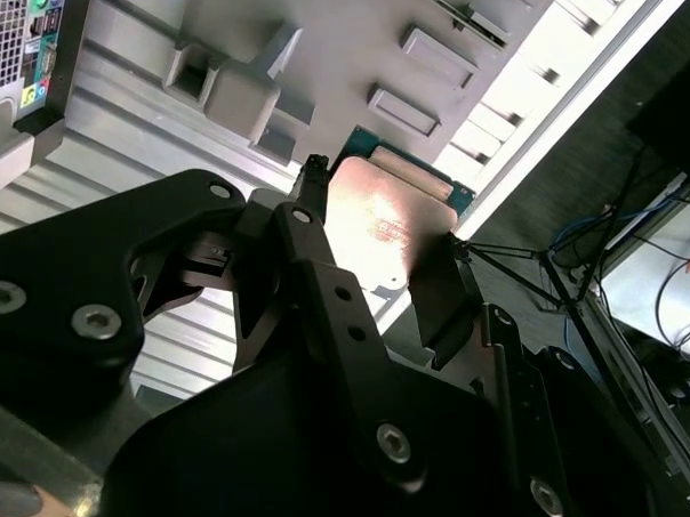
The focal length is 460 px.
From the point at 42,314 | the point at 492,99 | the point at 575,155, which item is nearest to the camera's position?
the point at 42,314

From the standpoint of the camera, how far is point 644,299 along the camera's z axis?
1383 mm

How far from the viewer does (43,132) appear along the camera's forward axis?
0.330 metres

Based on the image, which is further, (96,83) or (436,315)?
(96,83)

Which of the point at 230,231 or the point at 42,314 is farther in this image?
the point at 230,231

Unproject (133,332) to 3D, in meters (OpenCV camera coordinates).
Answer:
(-0.030, 0.011, 0.065)

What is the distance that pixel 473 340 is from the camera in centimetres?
11.3

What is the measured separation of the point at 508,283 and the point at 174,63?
144.1 cm

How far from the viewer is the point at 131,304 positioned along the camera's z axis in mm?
68

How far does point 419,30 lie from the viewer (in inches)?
12.03

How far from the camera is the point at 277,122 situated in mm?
358

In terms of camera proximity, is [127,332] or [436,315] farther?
[436,315]

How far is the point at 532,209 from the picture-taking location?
1350 millimetres

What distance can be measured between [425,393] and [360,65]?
0.299 meters

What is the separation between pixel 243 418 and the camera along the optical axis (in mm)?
65

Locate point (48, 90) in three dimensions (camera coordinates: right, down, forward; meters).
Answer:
(-0.223, -0.126, 0.335)

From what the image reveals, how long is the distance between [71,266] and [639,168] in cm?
147.5

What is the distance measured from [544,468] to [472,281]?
68mm

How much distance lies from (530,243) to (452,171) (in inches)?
45.31

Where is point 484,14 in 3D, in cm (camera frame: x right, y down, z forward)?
(9.6, -16.9, 30.7)

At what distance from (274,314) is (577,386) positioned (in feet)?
0.229

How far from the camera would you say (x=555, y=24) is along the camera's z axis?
1.039ft

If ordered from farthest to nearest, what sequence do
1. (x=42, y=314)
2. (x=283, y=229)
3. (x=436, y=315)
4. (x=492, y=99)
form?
(x=492, y=99), (x=436, y=315), (x=283, y=229), (x=42, y=314)
